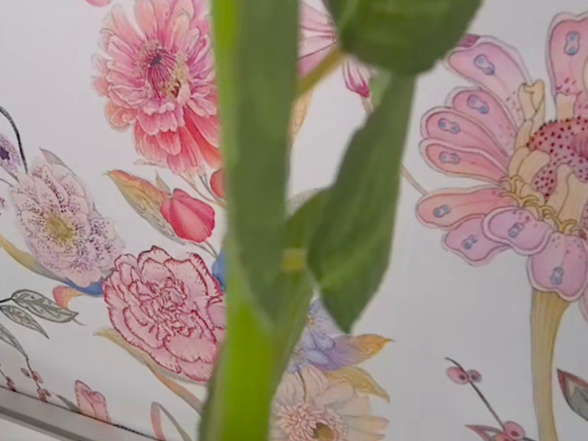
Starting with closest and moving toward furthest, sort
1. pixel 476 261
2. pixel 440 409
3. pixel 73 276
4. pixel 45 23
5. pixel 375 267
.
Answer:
pixel 375 267 < pixel 476 261 < pixel 45 23 < pixel 440 409 < pixel 73 276

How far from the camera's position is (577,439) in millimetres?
359

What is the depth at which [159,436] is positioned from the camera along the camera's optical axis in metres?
0.570

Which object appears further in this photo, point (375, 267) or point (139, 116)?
point (139, 116)

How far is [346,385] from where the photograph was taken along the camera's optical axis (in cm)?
41.6

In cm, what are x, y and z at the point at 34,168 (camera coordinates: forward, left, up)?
(43.8, 20.0, 3.7)

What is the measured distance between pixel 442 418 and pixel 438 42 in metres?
0.346

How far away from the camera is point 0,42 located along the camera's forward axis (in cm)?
38.3

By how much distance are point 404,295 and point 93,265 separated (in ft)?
0.835

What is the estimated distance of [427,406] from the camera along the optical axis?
0.394 m

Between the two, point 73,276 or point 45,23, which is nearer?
point 45,23

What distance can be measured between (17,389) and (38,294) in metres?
0.204

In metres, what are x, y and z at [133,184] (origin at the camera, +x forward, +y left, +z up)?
(0.400, 0.112, 0.023)

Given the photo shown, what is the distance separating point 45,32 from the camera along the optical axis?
36.4cm

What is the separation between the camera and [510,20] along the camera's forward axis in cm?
26.1

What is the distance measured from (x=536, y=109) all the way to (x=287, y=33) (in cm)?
22.4

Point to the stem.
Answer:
(245, 196)

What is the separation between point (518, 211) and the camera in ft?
0.991
